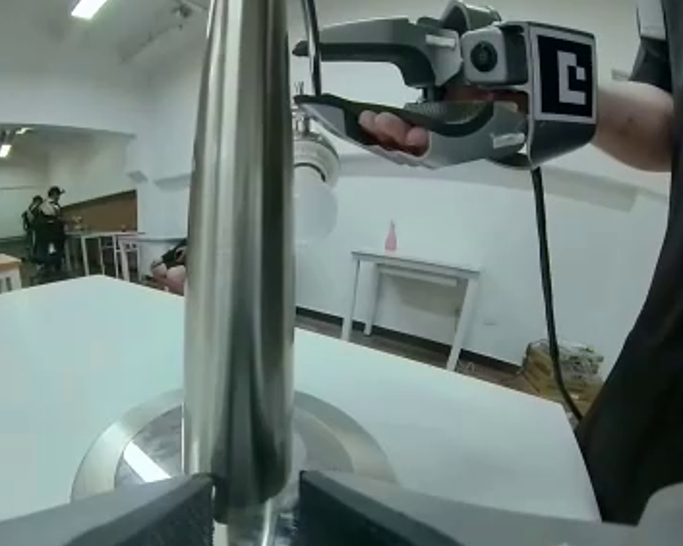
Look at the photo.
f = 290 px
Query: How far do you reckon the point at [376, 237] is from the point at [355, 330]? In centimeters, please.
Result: I'd say 87.1 centimeters.
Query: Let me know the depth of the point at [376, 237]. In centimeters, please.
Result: It's roughly 259.2 centimeters from the lens.
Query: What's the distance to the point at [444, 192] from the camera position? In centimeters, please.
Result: The camera is 233.9 centimeters from the point at [444, 192].
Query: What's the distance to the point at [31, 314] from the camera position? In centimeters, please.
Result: Around 29.2 centimeters.
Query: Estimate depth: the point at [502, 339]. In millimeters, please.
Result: It's roughly 2294 millimeters from the lens.
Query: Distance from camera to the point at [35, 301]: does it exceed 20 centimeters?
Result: Yes
